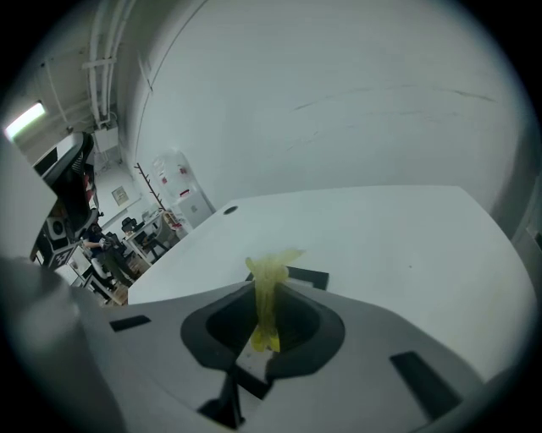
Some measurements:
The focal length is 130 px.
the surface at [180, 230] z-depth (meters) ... 1.765
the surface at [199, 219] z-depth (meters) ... 1.209
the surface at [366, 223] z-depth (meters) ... 0.206
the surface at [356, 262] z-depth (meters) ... 0.156
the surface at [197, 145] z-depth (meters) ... 0.872
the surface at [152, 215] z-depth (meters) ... 2.201
